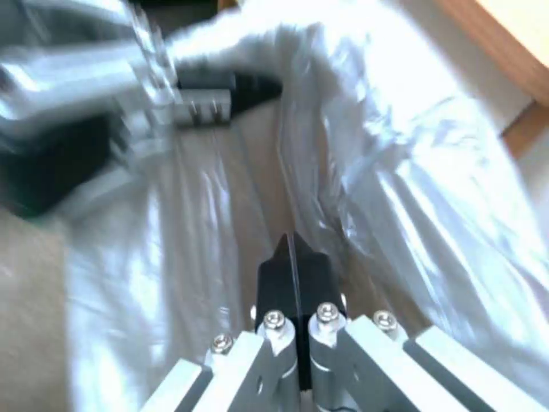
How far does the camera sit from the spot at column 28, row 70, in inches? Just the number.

3.4

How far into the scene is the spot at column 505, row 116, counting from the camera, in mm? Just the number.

169

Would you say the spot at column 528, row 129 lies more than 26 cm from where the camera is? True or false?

false

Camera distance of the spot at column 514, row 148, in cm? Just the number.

17.2

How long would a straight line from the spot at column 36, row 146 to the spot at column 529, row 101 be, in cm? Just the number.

23.1

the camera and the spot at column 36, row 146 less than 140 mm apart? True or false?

true

